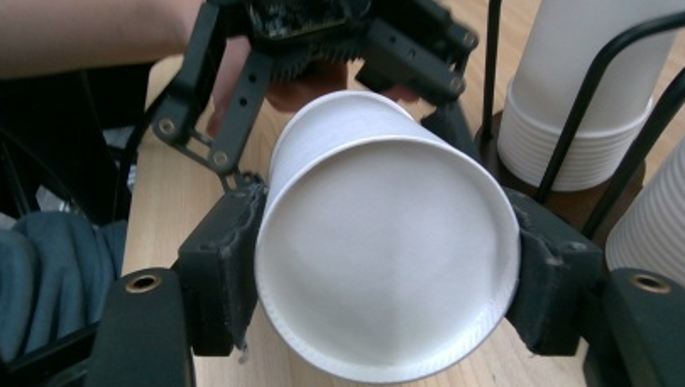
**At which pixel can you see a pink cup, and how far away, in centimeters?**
Pink cup not found.

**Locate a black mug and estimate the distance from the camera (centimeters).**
No black mug visible.

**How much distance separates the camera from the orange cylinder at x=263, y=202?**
Not in the image.

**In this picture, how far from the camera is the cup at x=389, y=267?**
Roughly 8 centimetres.

